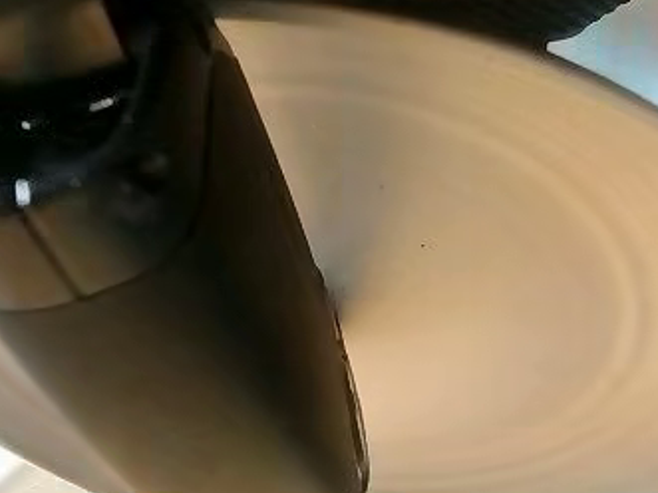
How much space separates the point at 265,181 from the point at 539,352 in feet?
0.36

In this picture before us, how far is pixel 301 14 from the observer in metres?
0.08

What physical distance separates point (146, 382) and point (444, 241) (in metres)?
0.09

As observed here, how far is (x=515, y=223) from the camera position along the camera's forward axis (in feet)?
0.41

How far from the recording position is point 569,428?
166 millimetres

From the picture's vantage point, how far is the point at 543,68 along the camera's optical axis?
81 mm

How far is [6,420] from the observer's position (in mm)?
191

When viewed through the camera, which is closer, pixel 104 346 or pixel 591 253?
pixel 104 346

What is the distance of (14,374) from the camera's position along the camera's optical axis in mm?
175

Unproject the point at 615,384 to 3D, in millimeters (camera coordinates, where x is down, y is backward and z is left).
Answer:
(35, -151, -73)

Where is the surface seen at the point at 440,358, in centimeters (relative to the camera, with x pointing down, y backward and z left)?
(3.1, -16.7, -3.2)

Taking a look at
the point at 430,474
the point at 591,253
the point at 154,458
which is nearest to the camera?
the point at 154,458

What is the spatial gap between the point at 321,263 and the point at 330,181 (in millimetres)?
27

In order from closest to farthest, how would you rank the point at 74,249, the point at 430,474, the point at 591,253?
1. the point at 74,249
2. the point at 591,253
3. the point at 430,474

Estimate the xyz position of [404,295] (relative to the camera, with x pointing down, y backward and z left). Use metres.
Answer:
(0.012, -0.155, -0.020)

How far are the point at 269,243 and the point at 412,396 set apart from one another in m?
0.12

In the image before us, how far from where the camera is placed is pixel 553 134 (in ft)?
0.32

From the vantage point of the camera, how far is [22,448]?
0.655 ft

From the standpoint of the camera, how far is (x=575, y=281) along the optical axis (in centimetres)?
13.4

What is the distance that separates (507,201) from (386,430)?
9.8 centimetres

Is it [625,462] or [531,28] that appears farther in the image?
[625,462]

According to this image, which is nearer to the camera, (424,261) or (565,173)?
(565,173)
